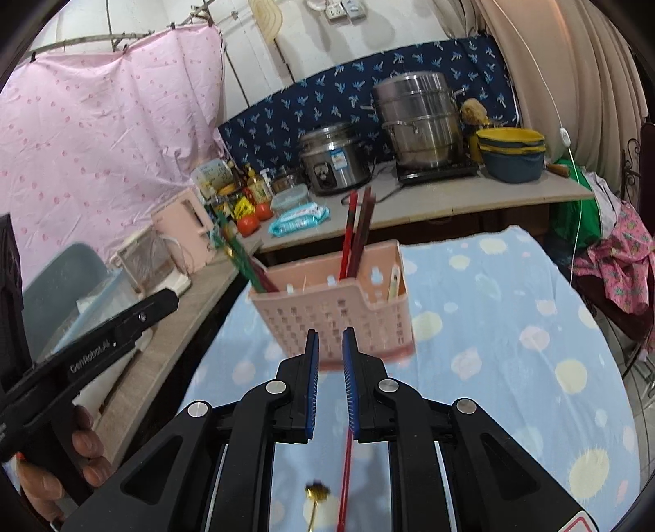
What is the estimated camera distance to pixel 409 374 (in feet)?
0.985

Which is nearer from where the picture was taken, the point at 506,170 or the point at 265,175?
the point at 506,170

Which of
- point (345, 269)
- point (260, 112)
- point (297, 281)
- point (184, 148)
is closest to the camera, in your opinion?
point (345, 269)

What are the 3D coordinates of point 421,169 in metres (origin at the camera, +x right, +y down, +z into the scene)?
(0.304, -0.347, 0.744)

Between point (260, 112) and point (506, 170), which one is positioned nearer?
point (506, 170)

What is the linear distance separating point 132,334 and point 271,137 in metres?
1.262

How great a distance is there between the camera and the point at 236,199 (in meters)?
1.056

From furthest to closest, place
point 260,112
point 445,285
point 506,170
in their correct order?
point 260,112
point 506,170
point 445,285

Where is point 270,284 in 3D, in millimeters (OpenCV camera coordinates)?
(-80, 13, 338)

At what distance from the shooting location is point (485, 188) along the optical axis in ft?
1.990

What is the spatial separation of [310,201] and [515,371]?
0.881 m

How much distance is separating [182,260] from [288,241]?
13.83 inches

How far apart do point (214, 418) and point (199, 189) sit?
4.114 ft

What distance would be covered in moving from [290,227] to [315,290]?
53.8 centimetres

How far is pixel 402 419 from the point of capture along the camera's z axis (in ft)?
0.201

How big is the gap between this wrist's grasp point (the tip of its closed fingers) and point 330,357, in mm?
219

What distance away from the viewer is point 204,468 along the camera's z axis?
0.048 m

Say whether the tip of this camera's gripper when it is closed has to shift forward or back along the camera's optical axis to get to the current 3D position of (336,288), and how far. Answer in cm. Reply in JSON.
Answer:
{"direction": "forward", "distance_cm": 13.5}

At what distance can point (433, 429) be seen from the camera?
63 millimetres

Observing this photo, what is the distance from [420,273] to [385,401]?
0.414 meters

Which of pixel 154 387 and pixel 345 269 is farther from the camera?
pixel 154 387

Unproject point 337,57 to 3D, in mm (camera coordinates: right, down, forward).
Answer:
(38, -1046, 881)

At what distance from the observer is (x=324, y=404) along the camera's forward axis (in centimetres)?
30.5

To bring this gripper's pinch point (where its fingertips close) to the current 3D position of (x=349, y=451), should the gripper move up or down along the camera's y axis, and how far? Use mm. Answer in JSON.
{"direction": "down", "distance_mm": 166}

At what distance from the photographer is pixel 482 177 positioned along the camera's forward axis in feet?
2.204

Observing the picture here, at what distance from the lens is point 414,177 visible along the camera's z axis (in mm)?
744

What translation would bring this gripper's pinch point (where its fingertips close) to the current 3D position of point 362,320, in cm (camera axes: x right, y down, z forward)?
(3.8, 1.6, 16.1)
